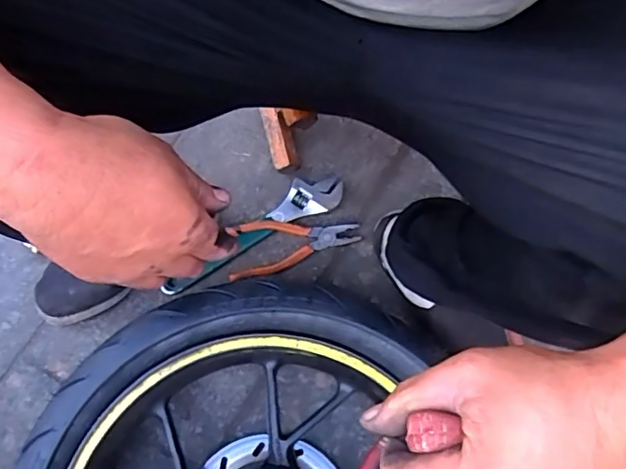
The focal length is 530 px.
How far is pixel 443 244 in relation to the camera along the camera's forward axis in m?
0.613

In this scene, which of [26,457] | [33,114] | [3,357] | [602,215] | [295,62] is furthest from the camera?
[3,357]

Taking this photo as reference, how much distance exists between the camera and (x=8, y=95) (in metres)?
0.230

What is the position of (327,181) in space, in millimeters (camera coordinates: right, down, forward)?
(21, -78, 789)

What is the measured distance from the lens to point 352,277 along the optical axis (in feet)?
2.537

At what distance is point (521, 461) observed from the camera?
239 mm

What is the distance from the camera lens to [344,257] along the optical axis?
30.64 inches

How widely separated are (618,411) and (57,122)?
288mm

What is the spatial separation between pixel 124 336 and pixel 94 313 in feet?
0.475

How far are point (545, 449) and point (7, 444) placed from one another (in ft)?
2.281

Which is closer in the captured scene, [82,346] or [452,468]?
[452,468]

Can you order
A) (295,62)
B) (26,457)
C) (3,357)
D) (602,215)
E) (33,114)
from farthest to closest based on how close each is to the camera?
(3,357) > (26,457) > (295,62) > (602,215) > (33,114)

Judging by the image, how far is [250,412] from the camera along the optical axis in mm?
698

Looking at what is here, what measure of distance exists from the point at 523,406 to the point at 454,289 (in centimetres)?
35.4

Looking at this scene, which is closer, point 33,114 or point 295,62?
point 33,114

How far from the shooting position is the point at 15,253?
0.761 metres

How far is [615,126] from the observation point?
0.345 m

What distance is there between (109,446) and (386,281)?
16.50 inches

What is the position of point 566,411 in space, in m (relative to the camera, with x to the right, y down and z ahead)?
(0.114, 0.080, 0.244)

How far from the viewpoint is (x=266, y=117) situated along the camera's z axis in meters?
0.805

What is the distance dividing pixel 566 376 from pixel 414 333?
1.198 ft

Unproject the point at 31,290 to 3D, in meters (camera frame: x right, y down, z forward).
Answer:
(-0.405, 0.080, 0.745)

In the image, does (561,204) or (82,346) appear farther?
(82,346)
